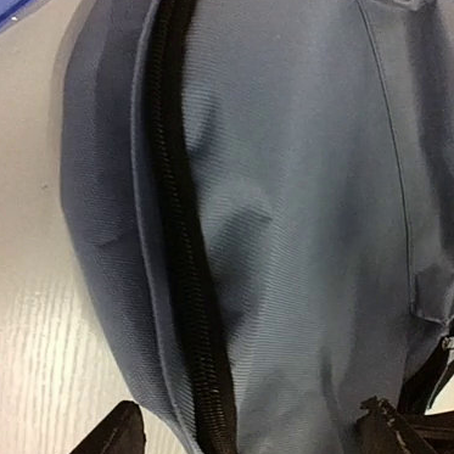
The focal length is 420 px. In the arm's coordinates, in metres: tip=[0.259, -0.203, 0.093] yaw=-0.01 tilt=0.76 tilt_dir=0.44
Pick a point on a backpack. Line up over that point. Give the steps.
Backpack: pixel (319, 156)
Where the gripper would land: (195, 373)
Error right in the picture ≈ 0.091 m
Error up in the picture ≈ 0.063 m
Picture right, in the arm's axes = (cos(yaw), sin(yaw)) = (cos(-0.01), sin(-0.01)) = (1.000, -0.010)
Picture up, in the arm's axes = (-sin(yaw), cos(yaw)) = (0.010, 1.000)
Move = error right × picture right + error up × picture up = 0.091 × (1.000, -0.010) + 0.063 × (0.010, 1.000) = (0.092, 0.062) m
New position = tip + move = (0.259, -0.203) + (0.092, 0.062) = (0.351, -0.141) m
Length of the move = √(0.092² + 0.062²) = 0.111 m
Lined up before moving (within 0.02 m)? 0.111 ≥ 0.02, so no
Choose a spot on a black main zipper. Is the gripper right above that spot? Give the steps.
Black main zipper: pixel (191, 289)
Where the gripper would land: (195, 373)
Error right in the picture ≈ 0.004 m
Error up in the picture ≈ 0.025 m
Picture right, in the arm's axes = (cos(yaw), sin(yaw)) = (cos(-0.01), sin(-0.01)) = (1.000, -0.010)
Picture up, in the arm's axes = (-sin(yaw), cos(yaw)) = (0.010, 1.000)
Move = error right × picture right + error up × picture up = 0.004 × (1.000, -0.010) + 0.025 × (0.010, 1.000) = (0.004, 0.025) m
New position = tip + move = (0.259, -0.203) + (0.004, 0.025) = (0.263, -0.178) m
Length of the move = √(0.004² + 0.025²) = 0.025 m
Lined up (within 0.02 m)? 0.025 ≥ 0.02, so no
